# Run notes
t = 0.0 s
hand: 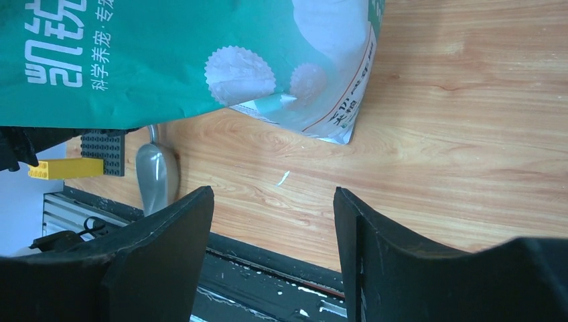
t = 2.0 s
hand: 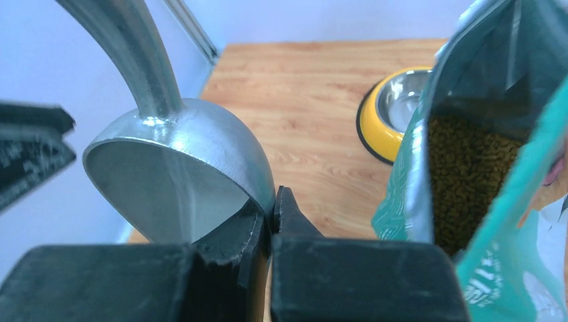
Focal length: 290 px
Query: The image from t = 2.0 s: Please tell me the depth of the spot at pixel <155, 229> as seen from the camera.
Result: 16 cm
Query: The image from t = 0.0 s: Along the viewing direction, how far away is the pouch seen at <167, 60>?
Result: 15 cm
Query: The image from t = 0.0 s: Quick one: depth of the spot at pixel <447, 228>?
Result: 33 cm
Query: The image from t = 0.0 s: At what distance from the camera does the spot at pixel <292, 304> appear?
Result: 42 cm
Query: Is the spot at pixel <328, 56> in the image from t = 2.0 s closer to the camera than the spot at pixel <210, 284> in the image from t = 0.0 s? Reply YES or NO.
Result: NO
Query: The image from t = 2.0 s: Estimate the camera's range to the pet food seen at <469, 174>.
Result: 27 cm
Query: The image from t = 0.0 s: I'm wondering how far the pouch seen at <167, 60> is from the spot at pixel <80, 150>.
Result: 62 cm
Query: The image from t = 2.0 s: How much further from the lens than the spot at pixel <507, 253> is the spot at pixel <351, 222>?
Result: 31 cm
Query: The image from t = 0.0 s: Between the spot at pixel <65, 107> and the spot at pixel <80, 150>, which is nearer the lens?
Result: The spot at pixel <65, 107>
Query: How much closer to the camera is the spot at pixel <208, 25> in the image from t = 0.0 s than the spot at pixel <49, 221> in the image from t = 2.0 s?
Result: 39 cm
